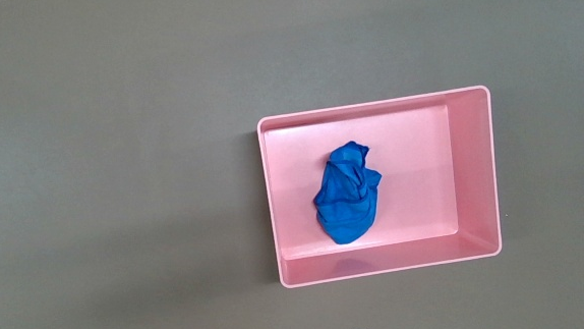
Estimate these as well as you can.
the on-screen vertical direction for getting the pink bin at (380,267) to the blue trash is up
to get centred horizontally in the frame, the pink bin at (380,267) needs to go left.
